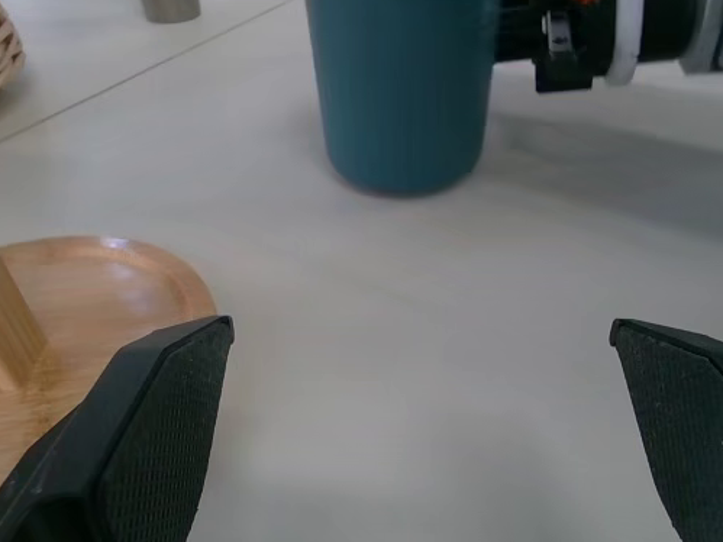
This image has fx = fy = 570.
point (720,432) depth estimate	2.8 inches
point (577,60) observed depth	9.5 inches
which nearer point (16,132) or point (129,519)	point (129,519)
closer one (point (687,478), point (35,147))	point (687,478)
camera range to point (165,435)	2.9 inches
